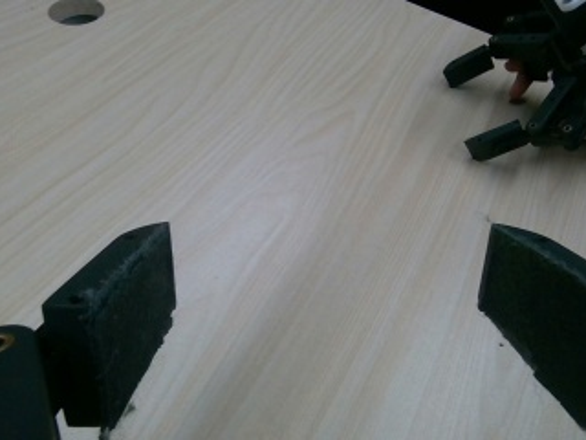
How much further from the camera does the point at (x=436, y=35) appear to be than the point at (x=39, y=204)?
A. 171 millimeters
B. 119 millimeters
A.
whether the point at (x=101, y=138) is farther from the viewer than the point at (x=226, y=54)
A. Yes
B. No
B.
Say the depth of the point at (x=317, y=395).
A. 384 millimeters
B. 209 millimeters
B.
How far away from the viewer does the point at (x=343, y=415) sit?
A. 100 millimeters
B. 205 millimeters
C. 49 millimeters
B.
How far off is the point at (x=279, y=66) from whoever took this picture?
A. 359 millimeters
B. 191 millimeters
A.
In the actual world, the point at (x=101, y=138) is how far from the point at (x=317, y=395)?
A. 474 millimeters
B. 229 millimeters
B.
